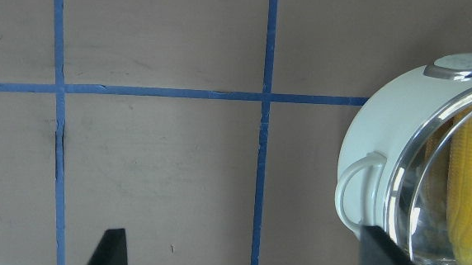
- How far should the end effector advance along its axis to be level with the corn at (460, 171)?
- Approx. 22.5 centimeters
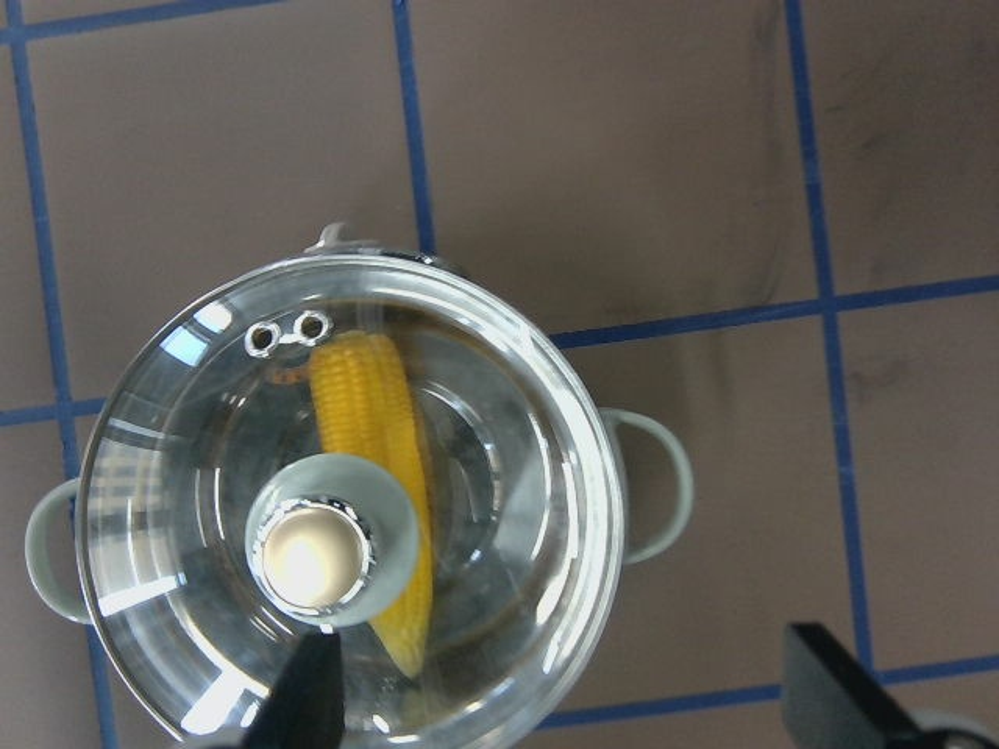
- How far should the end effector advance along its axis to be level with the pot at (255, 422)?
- Approx. 20.6 centimeters
